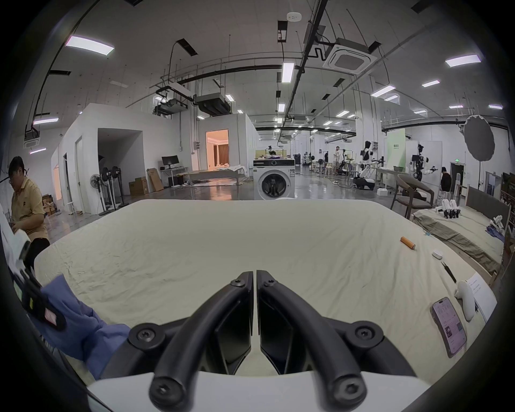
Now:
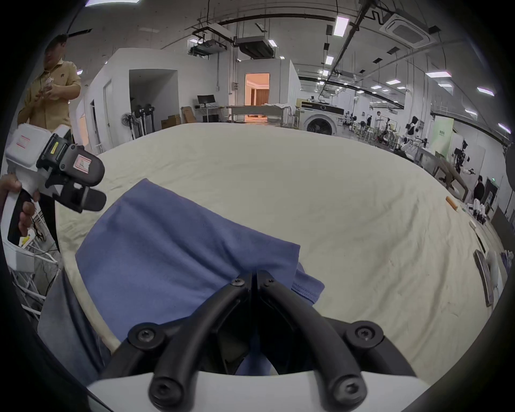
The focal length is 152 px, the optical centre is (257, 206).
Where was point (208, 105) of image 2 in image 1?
[172, 166]
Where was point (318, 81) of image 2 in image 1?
[275, 129]
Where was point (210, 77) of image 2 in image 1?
[173, 136]
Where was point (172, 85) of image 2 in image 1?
[138, 146]
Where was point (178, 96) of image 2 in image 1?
[143, 157]
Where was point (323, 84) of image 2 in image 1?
[279, 131]
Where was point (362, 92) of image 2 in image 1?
[316, 130]
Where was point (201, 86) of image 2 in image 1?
[165, 146]
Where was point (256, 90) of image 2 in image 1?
[218, 146]
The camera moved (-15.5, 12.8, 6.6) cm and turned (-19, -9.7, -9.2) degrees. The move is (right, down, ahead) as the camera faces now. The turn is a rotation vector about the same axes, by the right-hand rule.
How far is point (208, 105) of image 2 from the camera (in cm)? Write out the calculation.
Match in image 1: (172, 166)
Lens distortion: too large to triangulate
Estimated depth ≈ 488.0 cm
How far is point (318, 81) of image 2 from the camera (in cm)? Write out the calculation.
Match in image 1: (275, 129)
Lens distortion: too large to triangulate
Estimated depth ≈ 549.3 cm
